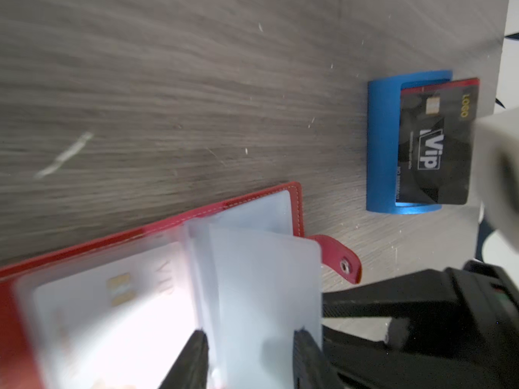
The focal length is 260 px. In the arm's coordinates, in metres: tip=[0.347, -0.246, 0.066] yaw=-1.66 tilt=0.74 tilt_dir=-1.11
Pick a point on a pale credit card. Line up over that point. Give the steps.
Pale credit card: pixel (119, 306)
Going straight down, the gripper lands at: (192, 307)
Offset right in the image: about -0.032 m
Offset up in the image: about 0.008 m
Image right, in the arm's axes = (cos(yaw), sin(yaw)) = (cos(-1.66), sin(-1.66)) = (-0.089, -0.996)
Image up, in the arm's axes = (-sin(yaw), cos(yaw)) = (0.996, -0.089)
Move = offset right * image right + offset up * image up = -0.032 * (-0.089, -0.996) + 0.008 * (0.996, -0.089) = (0.011, 0.031) m
Target = tip + move = (0.347, -0.246) + (0.011, 0.031) = (0.358, -0.215) m
Length of the move = sqrt(0.011^2 + 0.031^2) = 0.033 m
Lined up before the move (within 0.02 m)? 0.033 >= 0.02, so no
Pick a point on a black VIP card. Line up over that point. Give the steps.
Black VIP card: pixel (435, 150)
Going straight down, the gripper lands at: (192, 307)
Offset right in the image: about 0.191 m
Offset up in the image: about 0.078 m
Image right, in the arm's axes = (cos(yaw), sin(yaw)) = (cos(-1.66), sin(-1.66)) = (-0.089, -0.996)
Image up, in the arm's axes = (-sin(yaw), cos(yaw)) = (0.996, -0.089)
Move = offset right * image right + offset up * image up = 0.191 * (-0.089, -0.996) + 0.078 * (0.996, -0.089) = (0.061, -0.197) m
Target = tip + move = (0.347, -0.246) + (0.061, -0.197) = (0.408, -0.443) m
Length of the move = sqrt(0.061^2 + (-0.197)^2) = 0.206 m
Lined up before the move (within 0.02 m)? 0.206 >= 0.02, so no
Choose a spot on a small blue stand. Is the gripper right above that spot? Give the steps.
Small blue stand: pixel (383, 142)
Going straight down, the gripper lands at: (192, 307)
Offset right in the image: about 0.169 m
Offset up in the image: about 0.085 m
Image right, in the arm's axes = (cos(yaw), sin(yaw)) = (cos(-1.66), sin(-1.66)) = (-0.089, -0.996)
Image up, in the arm's axes = (-sin(yaw), cos(yaw)) = (0.996, -0.089)
Move = offset right * image right + offset up * image up = 0.169 * (-0.089, -0.996) + 0.085 * (0.996, -0.089) = (0.070, -0.176) m
Target = tip + move = (0.347, -0.246) + (0.070, -0.176) = (0.417, -0.422) m
Length of the move = sqrt(0.070^2 + (-0.176)^2) = 0.189 m
Lined up (within 0.02 m)? 0.189 >= 0.02, so no
